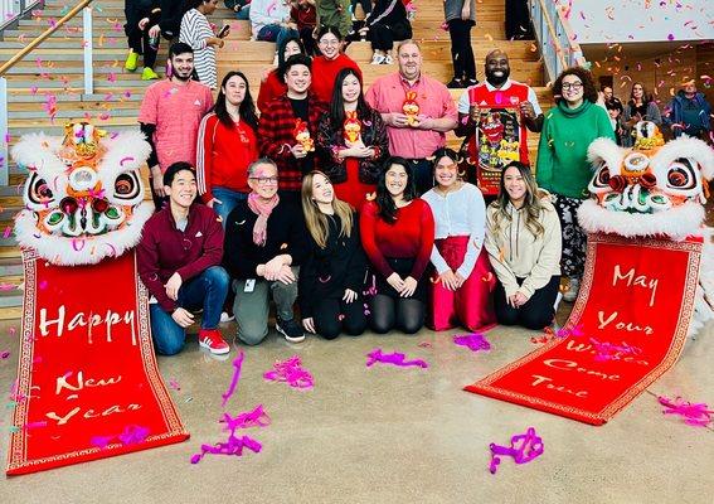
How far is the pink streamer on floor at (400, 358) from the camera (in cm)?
337.1
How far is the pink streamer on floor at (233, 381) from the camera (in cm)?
317.5
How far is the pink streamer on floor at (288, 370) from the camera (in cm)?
319.9
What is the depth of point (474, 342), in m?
3.607
